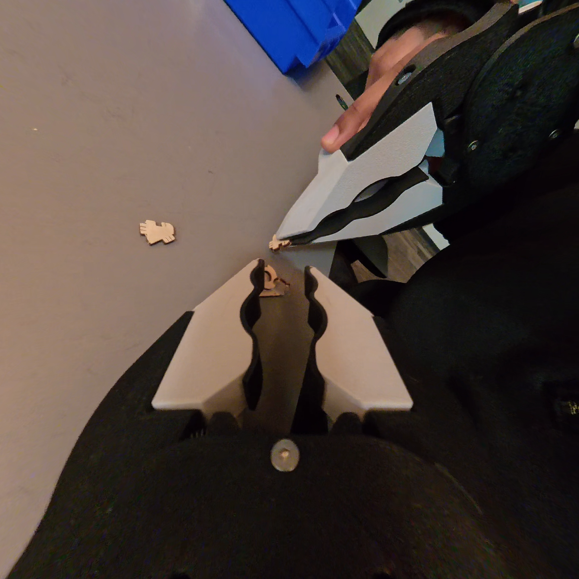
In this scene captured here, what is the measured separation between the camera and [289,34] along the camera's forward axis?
279 millimetres

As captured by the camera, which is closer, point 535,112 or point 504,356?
point 535,112

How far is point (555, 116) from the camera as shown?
0.379 feet

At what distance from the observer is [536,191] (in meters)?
0.212

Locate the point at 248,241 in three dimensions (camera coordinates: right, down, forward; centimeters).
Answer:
(-3.0, -3.5, 17.6)

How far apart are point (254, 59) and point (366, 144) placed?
0.864 feet

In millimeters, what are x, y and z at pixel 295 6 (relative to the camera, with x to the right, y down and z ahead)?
(6, -301, 259)

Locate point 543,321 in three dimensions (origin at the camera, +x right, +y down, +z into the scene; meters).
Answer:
(0.158, 0.020, 0.152)

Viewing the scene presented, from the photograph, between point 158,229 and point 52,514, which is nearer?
point 52,514

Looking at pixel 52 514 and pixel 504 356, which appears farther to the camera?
pixel 504 356

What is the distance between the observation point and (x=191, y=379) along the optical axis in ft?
0.228

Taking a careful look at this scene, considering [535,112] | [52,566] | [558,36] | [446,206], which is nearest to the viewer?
[52,566]

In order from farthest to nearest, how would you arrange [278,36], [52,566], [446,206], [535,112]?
[278,36] > [446,206] > [535,112] > [52,566]

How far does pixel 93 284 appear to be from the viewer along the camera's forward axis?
0.353ft

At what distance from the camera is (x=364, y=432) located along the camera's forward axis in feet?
0.215

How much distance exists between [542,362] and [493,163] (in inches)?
4.64

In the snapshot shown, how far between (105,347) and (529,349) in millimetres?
231

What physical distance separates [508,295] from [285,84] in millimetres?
337

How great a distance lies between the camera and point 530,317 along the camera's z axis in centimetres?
15.7

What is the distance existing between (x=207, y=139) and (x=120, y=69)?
2.40 inches

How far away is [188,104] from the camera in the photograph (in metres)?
0.185

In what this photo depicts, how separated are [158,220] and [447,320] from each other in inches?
8.16

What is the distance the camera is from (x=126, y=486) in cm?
4.6
